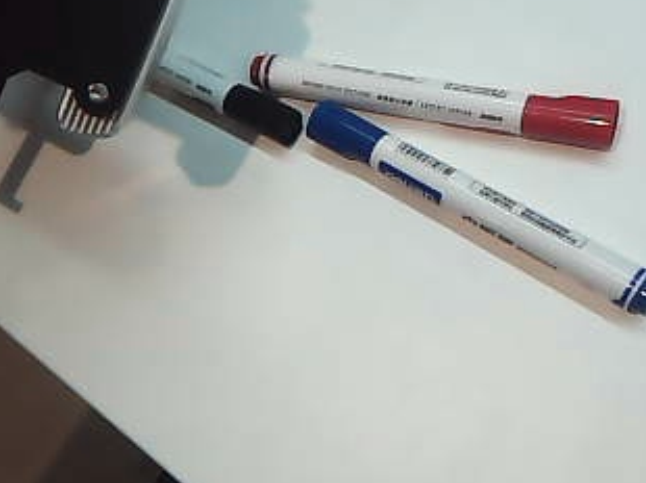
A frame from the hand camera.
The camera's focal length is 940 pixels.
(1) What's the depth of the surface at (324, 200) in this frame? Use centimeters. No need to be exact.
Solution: 38 centimeters
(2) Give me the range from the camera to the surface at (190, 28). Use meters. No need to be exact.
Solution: 0.42 meters
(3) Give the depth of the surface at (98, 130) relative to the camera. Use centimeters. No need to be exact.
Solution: 32 centimeters
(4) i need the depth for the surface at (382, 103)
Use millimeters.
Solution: 370 millimeters
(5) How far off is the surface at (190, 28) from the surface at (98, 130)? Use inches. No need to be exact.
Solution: 5 inches
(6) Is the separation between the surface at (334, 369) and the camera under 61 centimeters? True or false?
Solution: True
